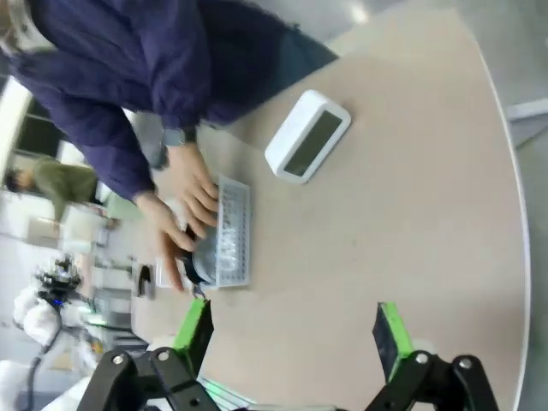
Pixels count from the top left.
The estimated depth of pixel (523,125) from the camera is 33.6 inches.
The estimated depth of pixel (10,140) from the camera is 127.2 inches.
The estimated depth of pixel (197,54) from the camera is 17.8 inches.
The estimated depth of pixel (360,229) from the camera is 15.9 inches.
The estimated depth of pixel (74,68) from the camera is 19.6 inches.
